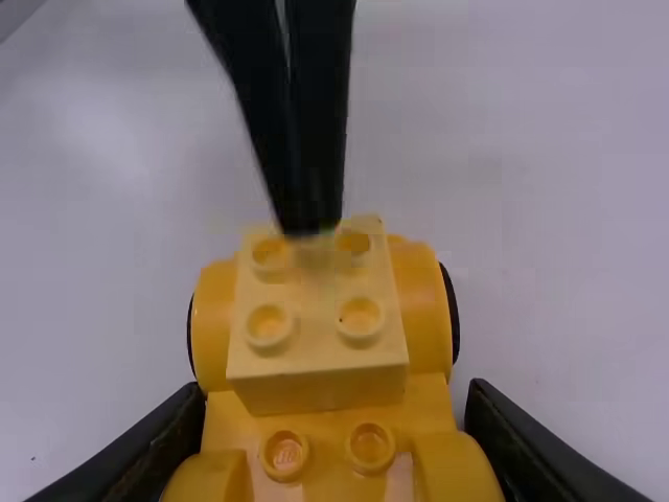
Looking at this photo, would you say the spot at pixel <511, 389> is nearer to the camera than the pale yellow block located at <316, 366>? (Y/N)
N
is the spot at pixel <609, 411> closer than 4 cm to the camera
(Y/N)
N
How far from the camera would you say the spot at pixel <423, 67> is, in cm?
I'd estimate 20.7 cm.
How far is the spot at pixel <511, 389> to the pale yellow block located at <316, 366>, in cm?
About 6.0 cm, straight-line.
